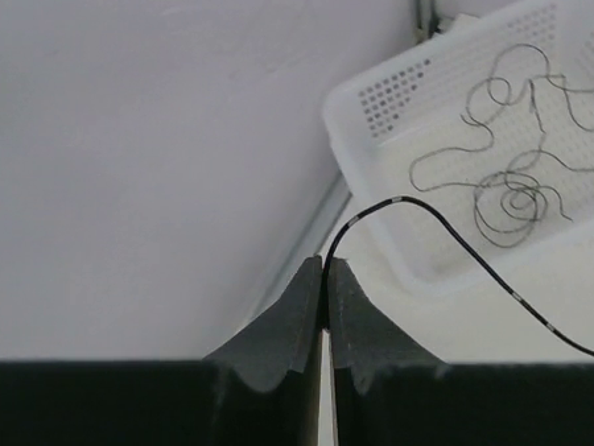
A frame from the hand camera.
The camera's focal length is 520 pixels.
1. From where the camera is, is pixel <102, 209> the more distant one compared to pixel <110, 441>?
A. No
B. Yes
B
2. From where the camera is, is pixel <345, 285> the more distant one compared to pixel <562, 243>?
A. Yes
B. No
B
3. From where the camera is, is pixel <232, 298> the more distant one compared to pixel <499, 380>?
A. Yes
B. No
A
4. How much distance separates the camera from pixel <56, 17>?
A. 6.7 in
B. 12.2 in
B
